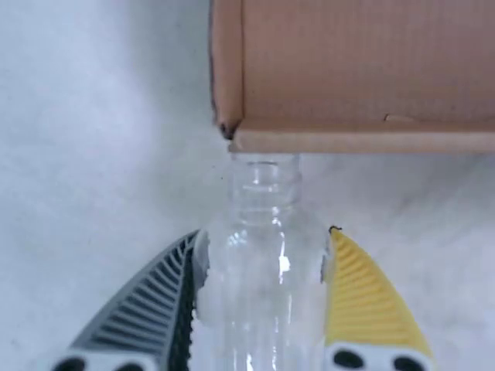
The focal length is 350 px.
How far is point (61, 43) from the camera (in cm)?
12.6
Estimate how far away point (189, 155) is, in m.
0.132
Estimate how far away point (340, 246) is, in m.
0.137
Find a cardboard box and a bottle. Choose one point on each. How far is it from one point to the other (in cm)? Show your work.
Cardboard box: pixel (313, 75), depth ≈ 12.3 cm
Bottle: pixel (261, 258), depth ≈ 12.5 cm
Difference across the image ≈ 6.7 cm
Depth difference = 12.5 - 12.3 = 0.2 cm
Straight-line distance = sqrt(difference across the image^2 + depth difference^2) = sqrt(6.7^2 + 0.2^2) = 6.7 cm
